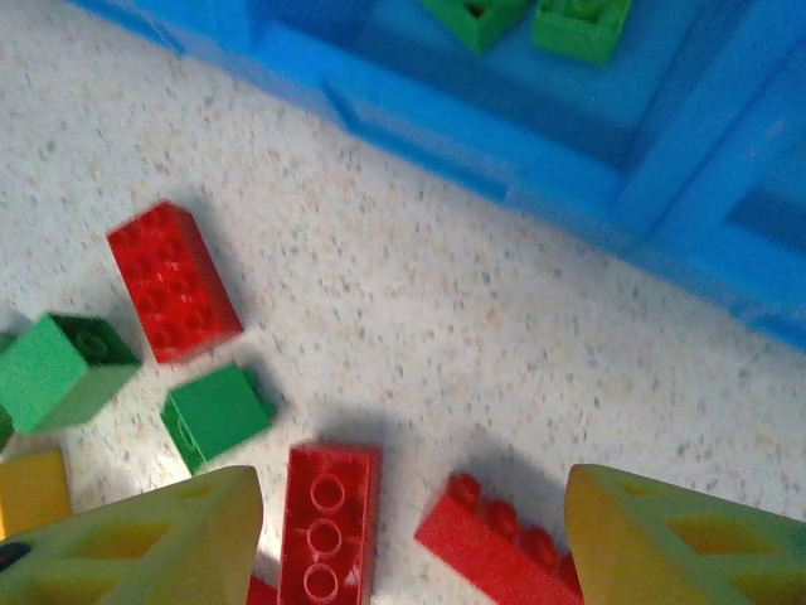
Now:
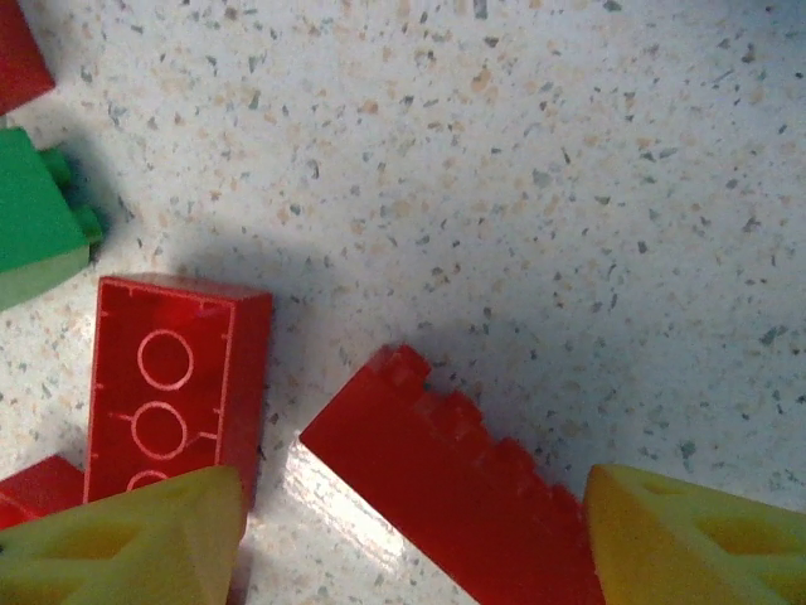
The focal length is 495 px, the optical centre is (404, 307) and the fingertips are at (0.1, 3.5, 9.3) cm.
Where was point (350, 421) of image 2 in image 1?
[441, 522]
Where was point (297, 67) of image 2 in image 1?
[386, 314]
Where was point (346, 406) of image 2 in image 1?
[435, 514]
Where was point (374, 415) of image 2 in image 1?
[454, 517]
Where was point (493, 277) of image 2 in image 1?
[511, 426]
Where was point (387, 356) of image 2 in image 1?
[453, 480]
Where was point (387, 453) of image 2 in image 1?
[464, 539]
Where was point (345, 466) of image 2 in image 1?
[441, 549]
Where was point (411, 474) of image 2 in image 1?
[479, 551]
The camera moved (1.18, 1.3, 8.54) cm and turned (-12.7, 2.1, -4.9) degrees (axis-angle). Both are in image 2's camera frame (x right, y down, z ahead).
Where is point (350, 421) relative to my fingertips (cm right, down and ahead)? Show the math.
Match in image 1: (441, 522)
Lens distortion: small
Corrected for the turn = (441, 522) rotated by (12.7, -2.1, 4.9) degrees = (408, 403)
Shift in x = 408 − 350 = 58 px
Pixels from centre = 408 − 404 = 4 px
Depth = (focal length × move right − pixels from centre × move ahead) ÷ shift = (495 × 1.18 − 4 × 8.54) ÷ 58 = (584.1 − 34.16) ÷ 58 = 549.94 ÷ 58 = 9.5 cm
Right of the camera = (x − centre x) × depth ÷ focal length = (350 − 404) × 9.5 ÷ 495 = -1.0 cm
Down from the camera = (y − centre y) × depth ÷ focal length = (421 − 307) × 9.5 ÷ 495 = 2.2 cm
Offset = (right, down, depth) − fingertips = (-1.0, 2.2, 9.5) − (0.1, 3.5, 9.3) = (-1.1, -1.3, 0.2) cm
Between the fingers? maybe
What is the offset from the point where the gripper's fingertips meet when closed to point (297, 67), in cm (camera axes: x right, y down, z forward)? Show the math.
Match in image 1: (386, 314)
Lens distortion: small
Corrected for the turn = (386, 314) rotated by (12.7, -2.1, 4.9) degrees = (371, 200)
Shift in y = 200 − 67 = 133 px
Pixels from centre = 200 − 307 = -107 px
Depth = (focal length × move down − pixels from centre × move ahead) ÷ shift = (495 × 1.3 − (-107) × 8.54) ÷ 133 = (643.5 − (-913.78)) ÷ 133 = 1557.28 ÷ 133 = 11.7 cm
Right of the camera = (x − centre x) × depth ÷ focal length = (297 − 404) × 11.7 ÷ 495 = -2.5 cm
Down from the camera = (y − centre y) × depth ÷ focal length = (67 − 307) × 11.7 ÷ 495 = -5.7 cm
Offset = (right, down, depth) − fingertips = (-2.5, -5.7, 11.7) − (0.1, 3.5, 9.3) = (-2.6, -9.2, 2.4) cm
Between the fingers? no
